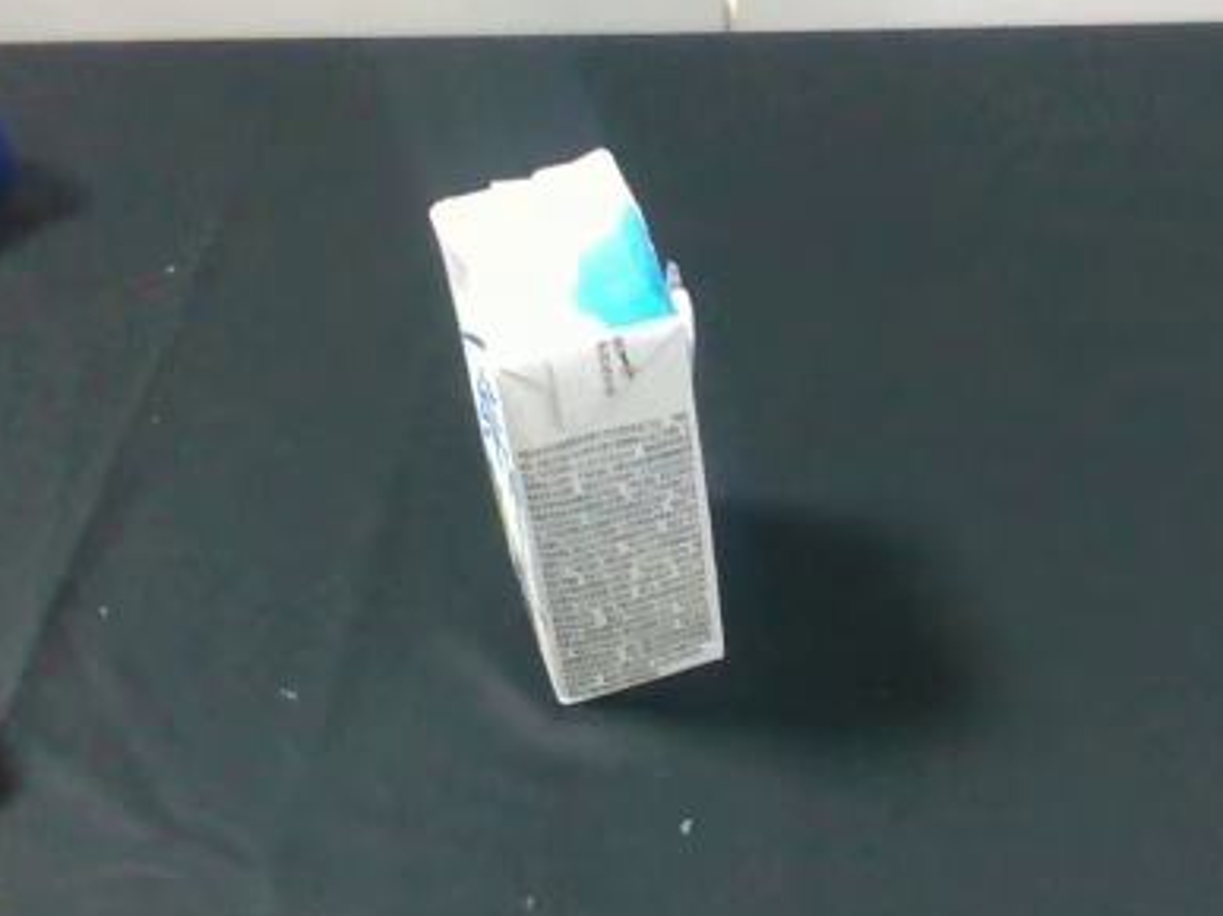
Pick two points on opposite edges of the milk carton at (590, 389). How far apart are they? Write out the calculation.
Physical size ≈ 12.5 cm
Edge pixels: (540, 169), (657, 680)
Apparent size = √((657 - 540)² + (680 - 169)²) = 524 px
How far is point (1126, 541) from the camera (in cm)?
50.3
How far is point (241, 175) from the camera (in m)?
0.626
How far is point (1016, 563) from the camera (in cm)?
50.0
